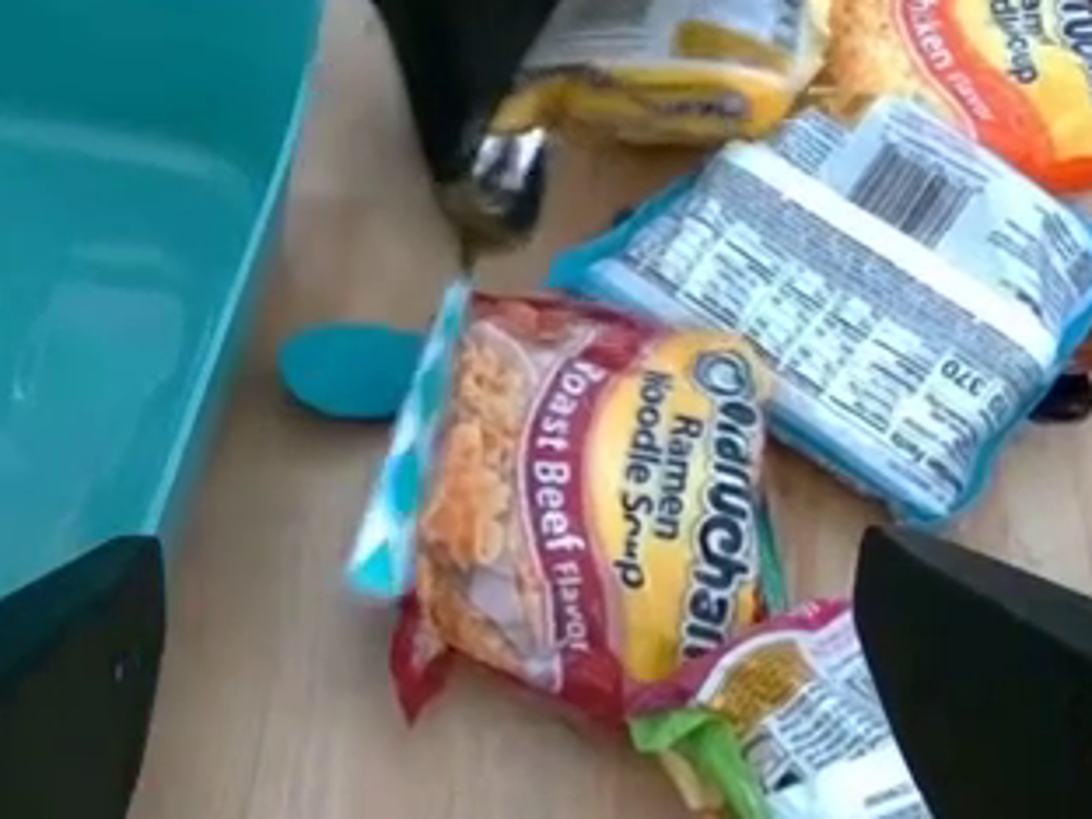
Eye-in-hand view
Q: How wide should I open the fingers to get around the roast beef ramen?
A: About 10.3 cm
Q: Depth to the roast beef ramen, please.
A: About 29.2 cm
